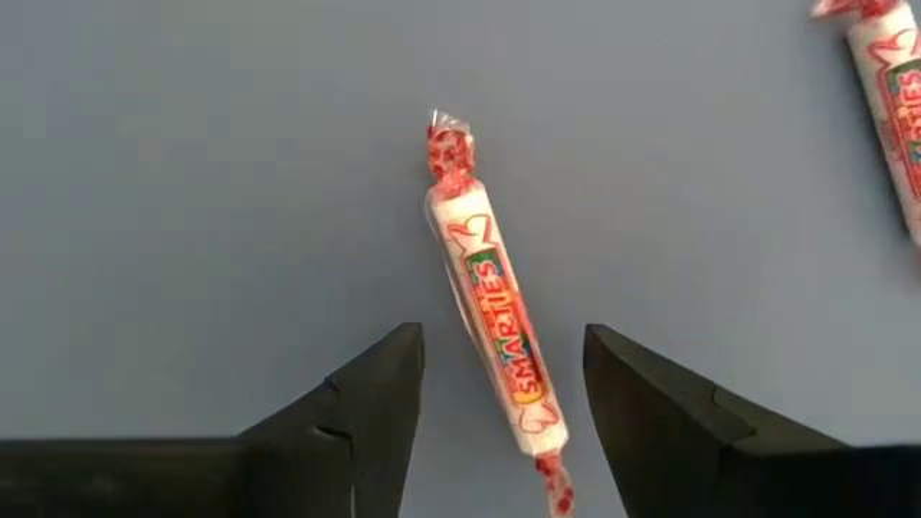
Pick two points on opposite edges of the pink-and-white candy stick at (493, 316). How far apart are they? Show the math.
Real size ~ 1.4 cm
Edge pixels: (467, 325), (524, 306)
Apparent size = sqrt((524 - 467)**2 + (325 - 306)**2) = 60 px
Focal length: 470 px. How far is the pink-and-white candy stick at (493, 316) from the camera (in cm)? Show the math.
Depth = focal length * real size / apparent size = 470 * 1.4 / 60 = 11.0 cm
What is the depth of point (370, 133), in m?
0.10
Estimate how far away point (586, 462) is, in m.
0.12
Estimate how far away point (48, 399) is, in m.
0.10
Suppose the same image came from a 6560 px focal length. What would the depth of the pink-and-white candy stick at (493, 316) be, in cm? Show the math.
Depth = focal length * real size / apparent size = 6560 * 1.4 / 60 = 153.1 cm
